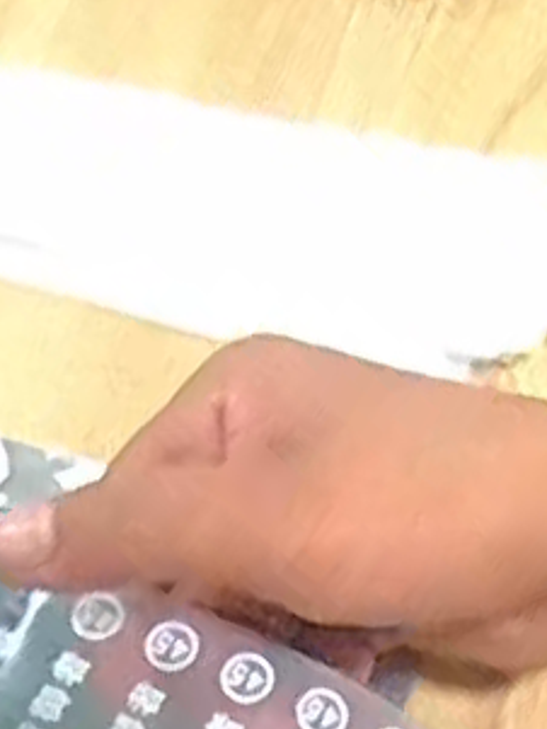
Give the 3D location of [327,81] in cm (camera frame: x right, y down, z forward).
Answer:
(1.6, -7.9, 40.9)

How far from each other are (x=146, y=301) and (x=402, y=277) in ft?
0.22

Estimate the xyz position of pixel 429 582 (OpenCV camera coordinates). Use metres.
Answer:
(0.029, 0.040, 0.255)

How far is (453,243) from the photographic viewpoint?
36.4 centimetres

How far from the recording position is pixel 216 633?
0.910 feet

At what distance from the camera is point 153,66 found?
0.42 m

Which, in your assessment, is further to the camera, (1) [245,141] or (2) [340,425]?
(1) [245,141]

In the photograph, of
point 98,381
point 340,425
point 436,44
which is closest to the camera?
point 340,425

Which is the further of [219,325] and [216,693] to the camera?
[219,325]

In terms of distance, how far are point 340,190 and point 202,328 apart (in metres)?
0.05

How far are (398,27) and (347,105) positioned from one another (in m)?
0.03

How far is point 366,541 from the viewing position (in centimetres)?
25.5

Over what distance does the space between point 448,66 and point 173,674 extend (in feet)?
0.69

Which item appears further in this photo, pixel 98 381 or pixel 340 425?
pixel 98 381

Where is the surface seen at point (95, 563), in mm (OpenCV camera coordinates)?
(-33, 37, 260)

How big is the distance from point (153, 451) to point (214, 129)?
0.14m

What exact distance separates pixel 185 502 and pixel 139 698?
0.134ft

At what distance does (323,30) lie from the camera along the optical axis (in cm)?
41.7

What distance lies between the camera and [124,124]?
39.9 centimetres

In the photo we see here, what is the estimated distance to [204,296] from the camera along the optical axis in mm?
374

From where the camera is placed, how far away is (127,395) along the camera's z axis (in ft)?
1.21

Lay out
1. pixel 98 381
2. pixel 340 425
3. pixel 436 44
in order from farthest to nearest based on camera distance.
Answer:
pixel 436 44 > pixel 98 381 > pixel 340 425

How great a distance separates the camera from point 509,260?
14.13 inches
